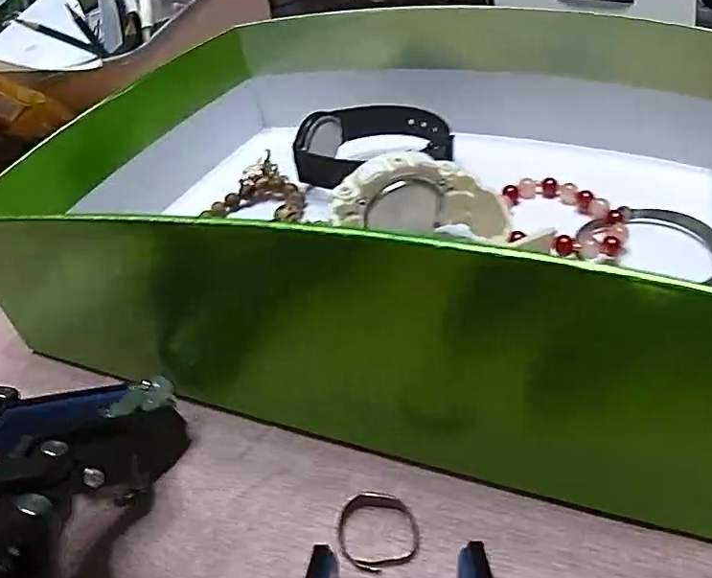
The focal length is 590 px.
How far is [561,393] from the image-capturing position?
111mm

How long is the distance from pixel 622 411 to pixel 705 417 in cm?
1.7

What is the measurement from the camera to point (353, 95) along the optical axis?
319mm

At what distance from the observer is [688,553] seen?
0.381 ft

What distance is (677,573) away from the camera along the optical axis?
0.370 ft

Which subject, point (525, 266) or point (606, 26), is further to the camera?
point (606, 26)

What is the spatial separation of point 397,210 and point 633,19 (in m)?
0.147

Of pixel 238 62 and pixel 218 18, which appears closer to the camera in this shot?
pixel 238 62

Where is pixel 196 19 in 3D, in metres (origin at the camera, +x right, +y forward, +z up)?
(-0.133, 0.445, 0.229)

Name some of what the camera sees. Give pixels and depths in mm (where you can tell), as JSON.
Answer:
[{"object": "thin brown band", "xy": [379, 538]}, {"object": "cream watch", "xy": [406, 197], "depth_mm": 208}, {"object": "red bead bracelet", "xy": [564, 212]}, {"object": "beads", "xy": [143, 396], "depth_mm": 168}]

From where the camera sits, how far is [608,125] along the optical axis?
264 millimetres

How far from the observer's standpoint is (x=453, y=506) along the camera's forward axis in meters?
0.141

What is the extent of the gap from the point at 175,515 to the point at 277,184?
0.169m

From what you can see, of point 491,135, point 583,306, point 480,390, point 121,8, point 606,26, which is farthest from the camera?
point 121,8

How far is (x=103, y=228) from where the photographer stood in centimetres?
14.0

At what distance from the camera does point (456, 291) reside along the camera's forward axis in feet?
0.350

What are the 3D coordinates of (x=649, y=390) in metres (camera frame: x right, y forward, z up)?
(0.055, 0.100, -0.017)

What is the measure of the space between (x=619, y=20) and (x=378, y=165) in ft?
0.458
